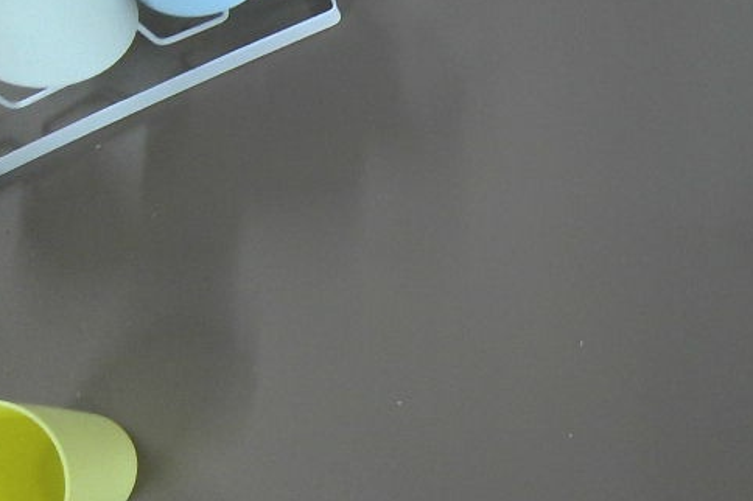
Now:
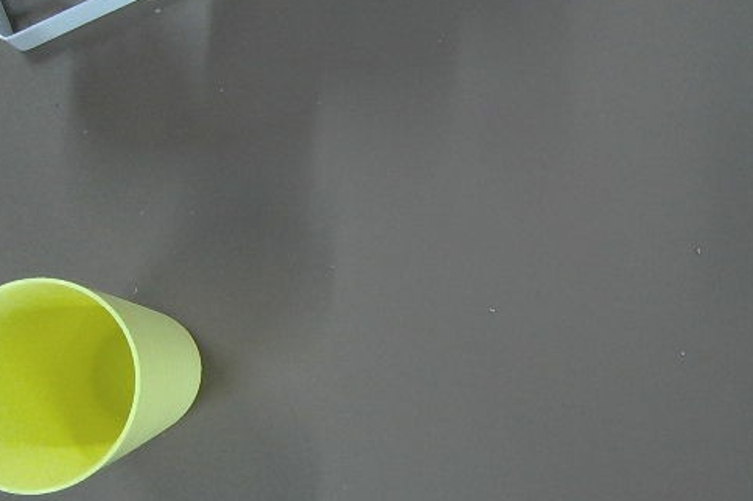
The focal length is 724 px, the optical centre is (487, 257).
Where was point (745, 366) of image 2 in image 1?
[620, 442]
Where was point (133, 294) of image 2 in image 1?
[75, 400]
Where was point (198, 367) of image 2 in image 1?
[134, 464]
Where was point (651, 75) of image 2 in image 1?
[530, 189]
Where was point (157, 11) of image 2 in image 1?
[98, 147]
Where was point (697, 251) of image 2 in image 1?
[575, 341]
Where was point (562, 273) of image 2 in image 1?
[457, 365]
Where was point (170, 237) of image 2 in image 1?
[109, 347]
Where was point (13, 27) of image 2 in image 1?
out of view
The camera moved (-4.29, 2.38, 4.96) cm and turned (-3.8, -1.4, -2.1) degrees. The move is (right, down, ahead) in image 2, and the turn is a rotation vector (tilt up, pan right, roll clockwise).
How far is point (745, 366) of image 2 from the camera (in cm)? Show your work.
Match in image 1: (620, 442)
Lens distortion: small
With the camera's turn undone = (620, 442) rotated by (3.8, 1.4, 2.1) degrees = (630, 397)
Parallax in x = 630 - 745 = -115 px
Pixels from centre = 630 - 487 = 143 px
Depth = (focal length × move right - pixels from centre × move ahead) / parallax = (724 × (-4.29) - 143 × 4.96) / (-115) = (-3105.96 - 709.28) / (-115) = -3815.24 / (-115) = 33.2 cm
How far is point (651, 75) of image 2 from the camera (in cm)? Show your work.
Match in image 1: (530, 189)
Lens distortion: small
With the camera's turn undone = (530, 189) rotated by (3.8, 1.4, 2.1) degrees = (552, 142)
Parallax in x = 552 - 651 = -99 px
Pixels from centre = 552 - 487 = 65 px
Depth = (focal length × move right - pixels from centre × move ahead) / parallax = (724 × (-4.29) - 65 × 4.96) / (-99) = (-3105.96 - 322.4) / (-99) = -3428.36 / (-99) = 34.6 cm
